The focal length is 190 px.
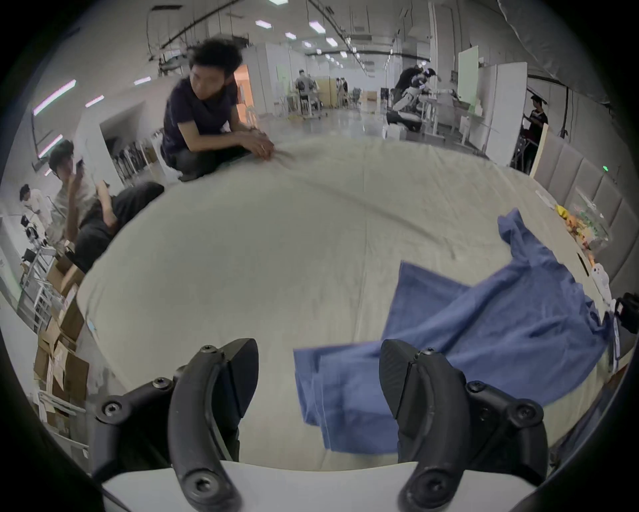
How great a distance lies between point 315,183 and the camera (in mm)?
465

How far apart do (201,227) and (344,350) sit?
0.40m

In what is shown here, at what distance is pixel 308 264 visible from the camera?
28.7 cm

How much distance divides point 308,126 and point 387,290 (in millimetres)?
4363

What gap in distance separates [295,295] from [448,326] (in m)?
0.20

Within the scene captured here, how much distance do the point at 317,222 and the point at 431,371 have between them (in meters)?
0.32

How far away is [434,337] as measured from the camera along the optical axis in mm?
192

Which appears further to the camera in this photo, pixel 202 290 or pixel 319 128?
pixel 319 128

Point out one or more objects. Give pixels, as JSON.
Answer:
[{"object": "crumpled blue short-sleeved cotton shirt", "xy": [490, 332]}]

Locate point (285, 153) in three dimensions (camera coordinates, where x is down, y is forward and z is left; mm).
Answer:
(-414, 683, 139)

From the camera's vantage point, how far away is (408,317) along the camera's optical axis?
0.22 metres

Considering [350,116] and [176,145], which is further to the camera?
[350,116]

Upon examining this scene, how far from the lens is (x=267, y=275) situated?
0.913ft

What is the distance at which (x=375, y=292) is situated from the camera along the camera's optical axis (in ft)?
0.81

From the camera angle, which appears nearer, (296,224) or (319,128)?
(296,224)

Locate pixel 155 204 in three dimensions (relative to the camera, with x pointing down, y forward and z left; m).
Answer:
(-0.215, 0.566, 0.670)

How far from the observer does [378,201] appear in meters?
0.39

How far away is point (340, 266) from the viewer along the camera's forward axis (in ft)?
0.92
